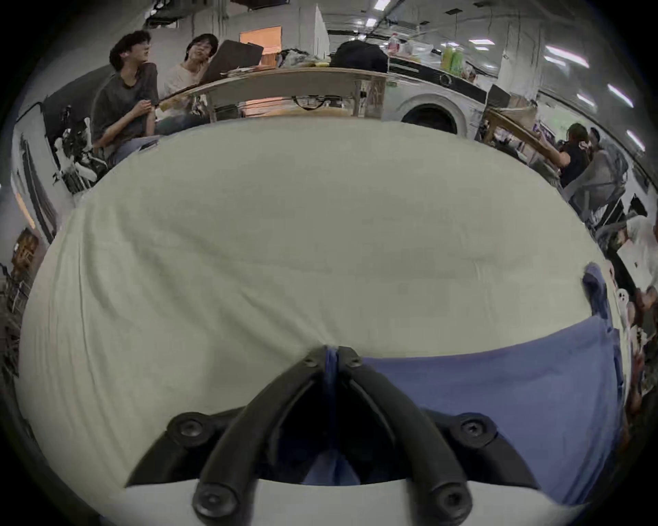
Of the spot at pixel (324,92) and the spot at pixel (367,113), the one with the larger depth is the spot at pixel (367,113).
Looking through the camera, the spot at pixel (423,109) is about 71.3 centimetres away.
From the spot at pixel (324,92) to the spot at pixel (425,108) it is 51.5 centimetres.
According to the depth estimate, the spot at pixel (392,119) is 77.7 centimetres from the camera.
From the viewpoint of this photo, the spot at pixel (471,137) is 76.8 centimetres away.
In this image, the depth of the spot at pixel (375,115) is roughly 79.2 centimetres.
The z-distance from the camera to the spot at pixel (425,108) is 70.8 centimetres.
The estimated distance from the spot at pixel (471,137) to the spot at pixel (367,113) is 61.8 centimetres.
